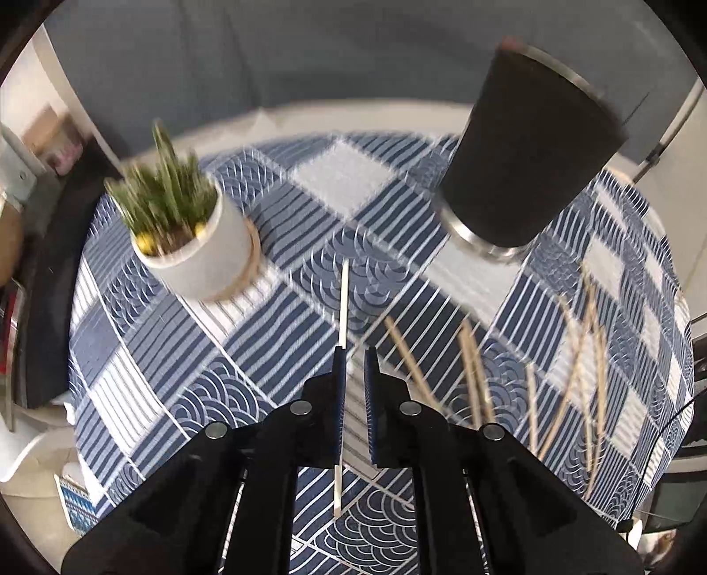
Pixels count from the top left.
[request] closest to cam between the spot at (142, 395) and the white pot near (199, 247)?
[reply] white pot near (199, 247)
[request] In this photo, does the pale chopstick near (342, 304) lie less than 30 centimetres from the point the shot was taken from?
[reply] Yes.
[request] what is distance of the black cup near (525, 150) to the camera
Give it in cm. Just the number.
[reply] 12.4
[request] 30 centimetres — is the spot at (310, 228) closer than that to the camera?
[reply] Yes.
